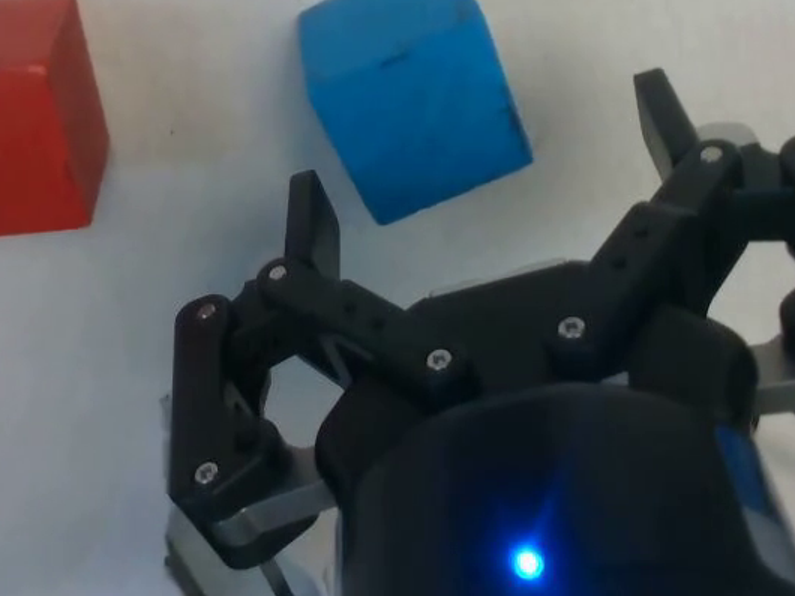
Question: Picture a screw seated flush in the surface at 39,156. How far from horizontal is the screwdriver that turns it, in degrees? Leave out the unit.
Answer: 90

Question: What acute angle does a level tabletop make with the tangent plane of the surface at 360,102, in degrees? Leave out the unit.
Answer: 3

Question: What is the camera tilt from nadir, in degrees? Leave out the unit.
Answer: 41

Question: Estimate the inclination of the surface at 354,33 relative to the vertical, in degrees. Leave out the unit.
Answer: 1

